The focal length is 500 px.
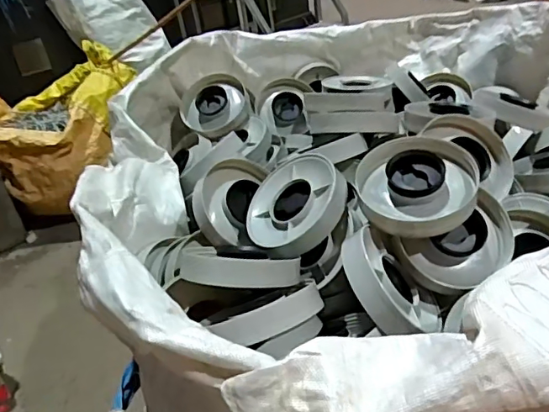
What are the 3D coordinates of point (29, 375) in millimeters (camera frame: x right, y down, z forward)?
(-645, 448, 1363)

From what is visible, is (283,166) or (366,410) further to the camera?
(283,166)

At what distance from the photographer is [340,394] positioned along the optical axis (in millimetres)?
394

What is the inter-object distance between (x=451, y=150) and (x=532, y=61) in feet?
2.472

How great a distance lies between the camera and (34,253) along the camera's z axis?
1.843m

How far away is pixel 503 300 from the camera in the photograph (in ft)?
1.359

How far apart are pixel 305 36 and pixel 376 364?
115.3 centimetres

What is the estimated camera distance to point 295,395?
16.14 inches

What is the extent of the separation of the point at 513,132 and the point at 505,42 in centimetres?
43.4

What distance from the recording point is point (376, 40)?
1.469 metres

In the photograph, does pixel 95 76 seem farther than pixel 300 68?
Yes

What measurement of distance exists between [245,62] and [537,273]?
3.588 ft

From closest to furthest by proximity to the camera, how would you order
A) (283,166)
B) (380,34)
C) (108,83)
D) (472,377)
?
(472,377) → (283,166) → (380,34) → (108,83)

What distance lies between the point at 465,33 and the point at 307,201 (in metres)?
0.942

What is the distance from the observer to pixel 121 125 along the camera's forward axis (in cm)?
99.6

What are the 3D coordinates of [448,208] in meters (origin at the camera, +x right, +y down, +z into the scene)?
(0.229, 0.004, 0.655)

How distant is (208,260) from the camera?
652 millimetres

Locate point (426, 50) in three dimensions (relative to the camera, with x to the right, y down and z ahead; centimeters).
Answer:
(44.3, -45.4, 144.9)

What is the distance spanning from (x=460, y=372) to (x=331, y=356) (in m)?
0.104

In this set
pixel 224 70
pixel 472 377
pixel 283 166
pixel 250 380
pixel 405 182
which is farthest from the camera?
pixel 224 70

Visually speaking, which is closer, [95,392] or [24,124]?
[95,392]

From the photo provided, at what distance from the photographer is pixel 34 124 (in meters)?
1.946

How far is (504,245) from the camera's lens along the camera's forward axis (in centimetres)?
67.5
